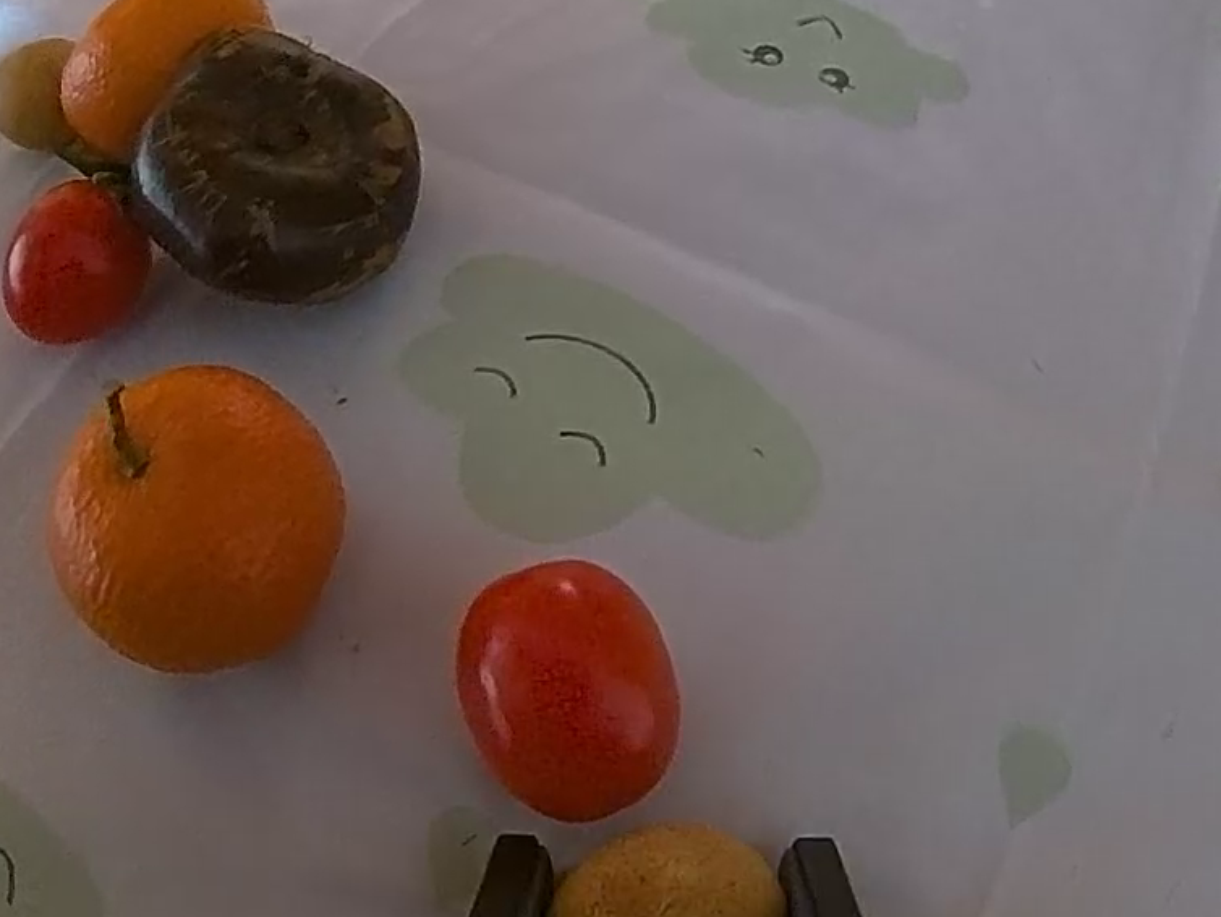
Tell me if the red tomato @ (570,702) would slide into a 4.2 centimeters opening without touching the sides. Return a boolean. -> true
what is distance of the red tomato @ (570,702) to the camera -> around 11.2 centimeters
